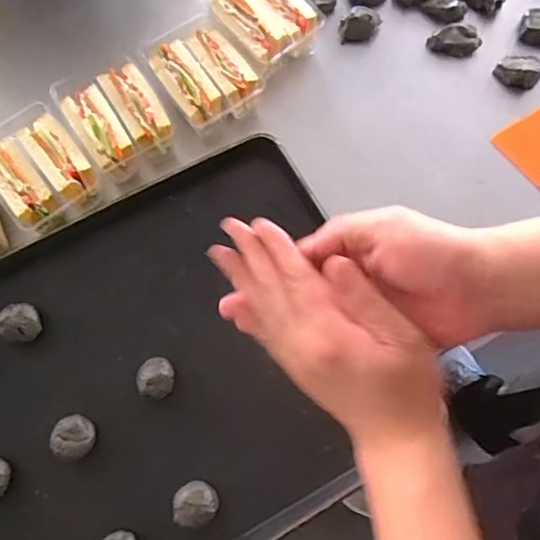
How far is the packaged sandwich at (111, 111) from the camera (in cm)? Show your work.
Endpoints: (91, 70), (157, 169)
Physical span ≈ 14.4 cm
Span in the image = √((157 − 91)² + (169 − 70)²) = 119 px
Focal length ≈ 550 px
Distance = focal length × physical span / span in the image = 550 × 14.4 / 119 = 66.6 cm
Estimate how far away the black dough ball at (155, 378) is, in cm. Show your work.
Endpoints: (155, 356), (155, 399)
Physical span ≈ 4.6 cm
Span in the image = 399 − 356 = 43 px
Distance = focal length × physical span / span in the image = 550 × 4.6 / 43 = 58.8 cm
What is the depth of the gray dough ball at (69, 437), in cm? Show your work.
Endpoints: (49, 436), (96, 436)
Physical span ≈ 4.9 cm
Span in the image = 96 − 49 = 47 px
Distance = focal length × physical span / span in the image = 550 × 4.9 / 47 = 57.3 cm
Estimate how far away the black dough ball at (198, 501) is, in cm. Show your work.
Endpoints: (195, 479), (195, 529)
Physical span ≈ 5.0 cm
Span in the image = 529 − 479 = 50 px
Distance = focal length × physical span / span in the image = 550 × 5.0 / 50 = 55.0 cm
